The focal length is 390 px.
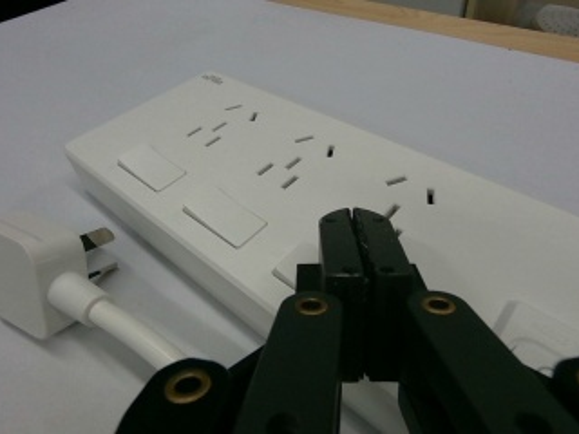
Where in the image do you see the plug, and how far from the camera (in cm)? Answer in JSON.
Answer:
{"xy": [17, 272], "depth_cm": 12.3}

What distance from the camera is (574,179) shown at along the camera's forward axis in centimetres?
16.3

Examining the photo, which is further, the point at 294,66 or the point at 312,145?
the point at 294,66

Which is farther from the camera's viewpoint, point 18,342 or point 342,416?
point 18,342

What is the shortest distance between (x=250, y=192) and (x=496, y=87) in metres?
0.17

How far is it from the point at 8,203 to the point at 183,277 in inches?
4.13

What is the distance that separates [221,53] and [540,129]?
0.706 ft

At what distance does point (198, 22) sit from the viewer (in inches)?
13.20

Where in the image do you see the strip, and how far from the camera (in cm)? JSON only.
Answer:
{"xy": [315, 181], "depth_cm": 14.2}

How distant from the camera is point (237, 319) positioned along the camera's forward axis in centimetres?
13.5

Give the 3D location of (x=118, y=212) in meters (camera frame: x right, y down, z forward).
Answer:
(-0.071, -0.002, 0.169)

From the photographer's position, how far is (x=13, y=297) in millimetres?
130

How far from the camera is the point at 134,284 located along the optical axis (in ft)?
0.49

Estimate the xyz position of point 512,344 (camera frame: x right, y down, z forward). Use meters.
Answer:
(0.054, 0.031, 0.091)

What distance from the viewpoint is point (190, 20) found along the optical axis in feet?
1.12

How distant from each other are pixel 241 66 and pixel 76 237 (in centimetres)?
18.3

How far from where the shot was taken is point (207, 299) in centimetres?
14.2

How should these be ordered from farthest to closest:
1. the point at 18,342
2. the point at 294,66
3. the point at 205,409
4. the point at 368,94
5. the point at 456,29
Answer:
the point at 456,29 → the point at 294,66 → the point at 368,94 → the point at 18,342 → the point at 205,409

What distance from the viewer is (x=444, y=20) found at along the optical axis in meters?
0.34
